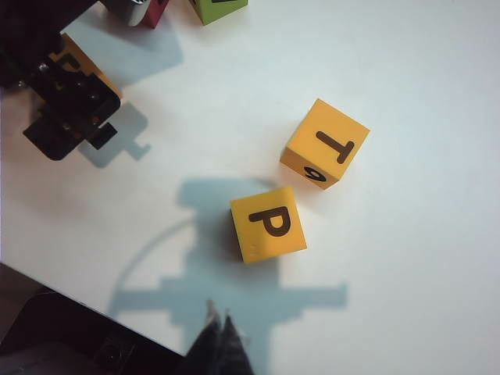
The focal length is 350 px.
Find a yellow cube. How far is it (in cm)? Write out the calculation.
Position in the image: (266, 219)
Opposite edges: (260, 194), (275, 255)
Size in the image = √((275 − 260)² + (255 − 194)²) = 63 px
True size ≈ 4.9 cm
Distance = focal length × true size / size in the image = 350 × 4.9 / 63 = 27.2 cm
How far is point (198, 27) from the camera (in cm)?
35.2
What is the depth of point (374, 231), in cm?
32.8
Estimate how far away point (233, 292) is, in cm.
31.3
